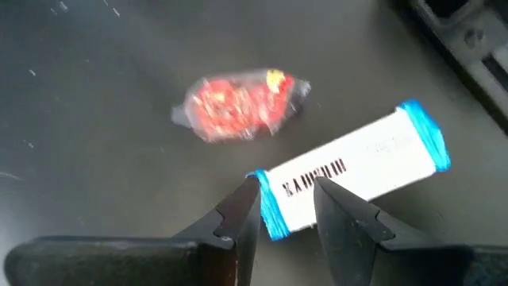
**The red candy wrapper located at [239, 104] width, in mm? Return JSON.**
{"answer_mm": 33}

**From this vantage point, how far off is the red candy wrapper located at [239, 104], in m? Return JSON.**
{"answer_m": 0.125}

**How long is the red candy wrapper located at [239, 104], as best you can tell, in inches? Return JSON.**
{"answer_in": 2.9}

